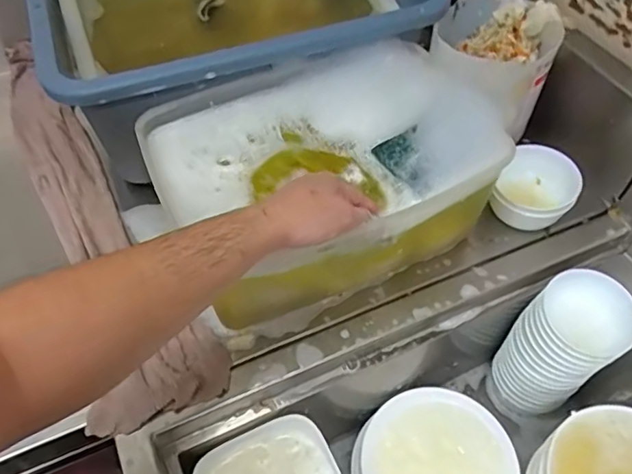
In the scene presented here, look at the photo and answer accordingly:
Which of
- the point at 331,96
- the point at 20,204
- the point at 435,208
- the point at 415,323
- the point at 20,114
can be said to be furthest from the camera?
the point at 20,204

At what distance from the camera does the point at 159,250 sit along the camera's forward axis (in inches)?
16.42

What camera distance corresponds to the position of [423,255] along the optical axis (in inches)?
26.03

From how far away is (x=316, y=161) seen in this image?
59.5 cm

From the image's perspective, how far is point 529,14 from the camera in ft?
2.302

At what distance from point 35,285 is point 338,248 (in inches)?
10.71

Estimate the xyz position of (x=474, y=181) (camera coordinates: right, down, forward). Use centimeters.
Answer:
(16.5, -5.8, 55.9)

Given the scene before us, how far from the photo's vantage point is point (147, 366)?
57.5cm

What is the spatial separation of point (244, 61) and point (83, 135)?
34.9 centimetres

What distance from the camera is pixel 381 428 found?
69.8 centimetres

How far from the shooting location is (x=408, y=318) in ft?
2.053

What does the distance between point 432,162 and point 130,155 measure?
1.787 ft

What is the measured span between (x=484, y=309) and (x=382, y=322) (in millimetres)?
138

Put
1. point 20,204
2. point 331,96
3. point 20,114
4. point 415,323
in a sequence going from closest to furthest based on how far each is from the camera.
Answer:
point 415,323, point 331,96, point 20,114, point 20,204

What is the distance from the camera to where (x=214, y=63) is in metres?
0.598

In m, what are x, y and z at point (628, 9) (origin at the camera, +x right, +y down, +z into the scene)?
(0.387, -0.282, 0.666)

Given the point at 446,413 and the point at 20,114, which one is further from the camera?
the point at 20,114

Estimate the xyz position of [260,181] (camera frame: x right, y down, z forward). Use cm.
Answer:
(-6.0, -6.0, 58.1)

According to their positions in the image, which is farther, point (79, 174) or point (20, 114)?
point (20, 114)

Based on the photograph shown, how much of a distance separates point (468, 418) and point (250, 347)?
12.10 inches

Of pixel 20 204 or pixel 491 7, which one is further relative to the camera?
pixel 20 204

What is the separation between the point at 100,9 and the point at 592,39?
0.687m

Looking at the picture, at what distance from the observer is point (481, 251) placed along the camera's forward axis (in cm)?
68.3
